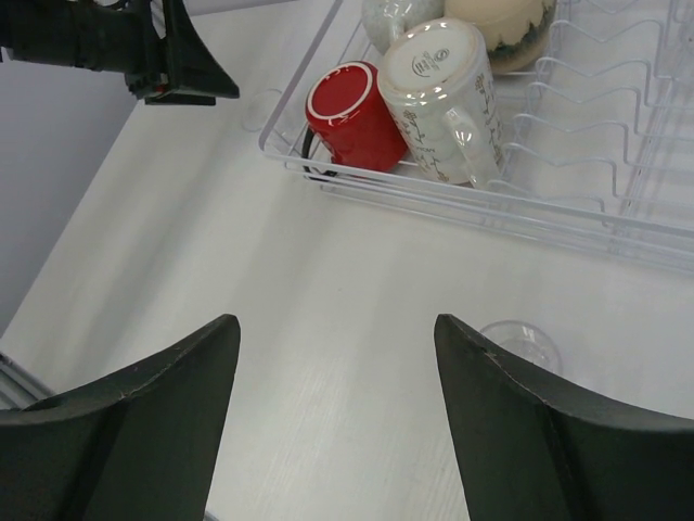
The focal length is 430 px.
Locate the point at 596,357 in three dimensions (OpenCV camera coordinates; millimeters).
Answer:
(193, 72, 325)

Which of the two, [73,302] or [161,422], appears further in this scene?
[73,302]

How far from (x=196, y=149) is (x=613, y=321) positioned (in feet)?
1.96

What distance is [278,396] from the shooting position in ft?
1.42

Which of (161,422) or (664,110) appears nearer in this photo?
(161,422)

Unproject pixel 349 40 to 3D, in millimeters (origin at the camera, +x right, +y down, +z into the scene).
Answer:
(4, -311, 587)

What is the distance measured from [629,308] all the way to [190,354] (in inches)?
13.51

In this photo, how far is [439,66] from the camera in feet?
1.05

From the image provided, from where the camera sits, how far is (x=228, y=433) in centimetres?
44.1

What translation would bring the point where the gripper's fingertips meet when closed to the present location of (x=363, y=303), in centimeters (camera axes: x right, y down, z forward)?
(2.1, 1.9, 28.1)

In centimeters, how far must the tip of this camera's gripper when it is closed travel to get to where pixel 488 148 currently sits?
23.1

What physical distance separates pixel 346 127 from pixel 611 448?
376 mm

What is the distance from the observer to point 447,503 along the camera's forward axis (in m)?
0.33

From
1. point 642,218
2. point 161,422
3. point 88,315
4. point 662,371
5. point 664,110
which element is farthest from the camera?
point 88,315

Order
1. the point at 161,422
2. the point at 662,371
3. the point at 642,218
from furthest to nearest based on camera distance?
the point at 642,218
the point at 662,371
the point at 161,422

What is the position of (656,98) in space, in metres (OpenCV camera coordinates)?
(0.281, -0.150, 0.381)

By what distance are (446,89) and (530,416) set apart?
11.21 inches

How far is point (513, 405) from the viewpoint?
0.08 metres

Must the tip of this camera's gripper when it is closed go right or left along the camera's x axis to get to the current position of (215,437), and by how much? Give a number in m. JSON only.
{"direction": "left", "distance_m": 0.034}

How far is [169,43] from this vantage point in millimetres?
404

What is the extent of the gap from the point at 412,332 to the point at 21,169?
2.424 ft

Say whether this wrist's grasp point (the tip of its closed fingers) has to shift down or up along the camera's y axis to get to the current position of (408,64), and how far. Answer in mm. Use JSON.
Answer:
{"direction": "up", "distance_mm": 179}

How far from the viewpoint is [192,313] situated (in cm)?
52.9

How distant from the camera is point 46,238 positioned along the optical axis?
0.78 metres

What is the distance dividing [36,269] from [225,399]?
0.84 metres

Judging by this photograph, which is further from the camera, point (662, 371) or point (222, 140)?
point (222, 140)

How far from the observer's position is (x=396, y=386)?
1.259 ft
